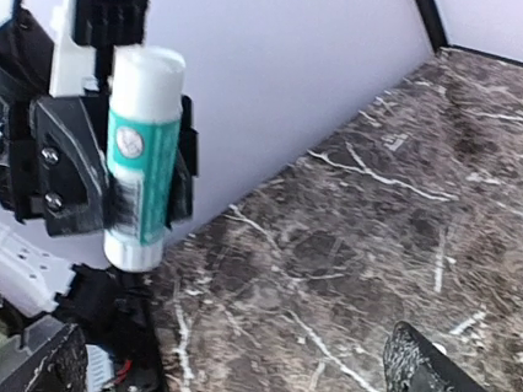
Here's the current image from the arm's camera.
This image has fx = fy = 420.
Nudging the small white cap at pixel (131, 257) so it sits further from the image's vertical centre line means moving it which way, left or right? left
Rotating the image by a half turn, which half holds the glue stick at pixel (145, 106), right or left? right
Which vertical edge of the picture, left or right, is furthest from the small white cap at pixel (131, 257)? right
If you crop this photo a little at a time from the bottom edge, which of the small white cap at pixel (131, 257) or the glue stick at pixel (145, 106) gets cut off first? the small white cap
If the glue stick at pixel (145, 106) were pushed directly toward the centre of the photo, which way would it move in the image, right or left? right
